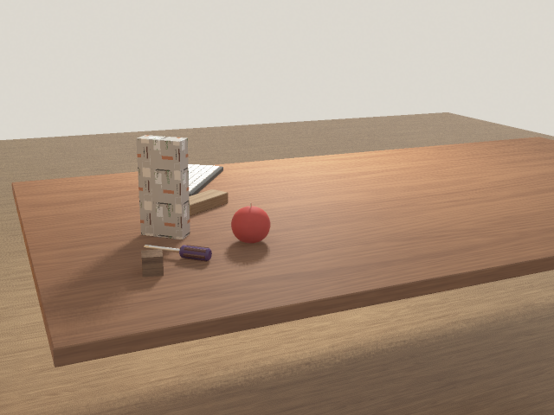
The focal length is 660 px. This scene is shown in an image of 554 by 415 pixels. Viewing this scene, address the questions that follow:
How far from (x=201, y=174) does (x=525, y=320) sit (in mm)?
1382

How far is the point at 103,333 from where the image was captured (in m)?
0.95

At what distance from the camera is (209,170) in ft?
5.98

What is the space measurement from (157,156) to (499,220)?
772 millimetres

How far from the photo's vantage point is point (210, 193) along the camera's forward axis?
1566 millimetres

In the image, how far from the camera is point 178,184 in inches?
51.02

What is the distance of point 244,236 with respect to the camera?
128.4cm

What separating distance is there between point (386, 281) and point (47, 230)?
716 millimetres

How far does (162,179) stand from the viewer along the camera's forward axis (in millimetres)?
1303

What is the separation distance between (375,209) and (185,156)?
491mm

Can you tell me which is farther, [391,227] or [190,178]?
[190,178]

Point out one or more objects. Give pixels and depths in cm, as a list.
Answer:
- box (164,186): 130.7 cm
- block (207,201): 151.8 cm

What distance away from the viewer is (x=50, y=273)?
1154mm

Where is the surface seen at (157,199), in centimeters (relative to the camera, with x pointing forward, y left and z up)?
(131.9, 24.1, 1.7)

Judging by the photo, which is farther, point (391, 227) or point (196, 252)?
point (391, 227)

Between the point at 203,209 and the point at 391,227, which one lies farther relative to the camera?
the point at 203,209

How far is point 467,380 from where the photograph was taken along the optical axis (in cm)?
201.6

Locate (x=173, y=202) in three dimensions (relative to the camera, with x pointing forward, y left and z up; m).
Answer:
(1.311, 0.207, 0.010)
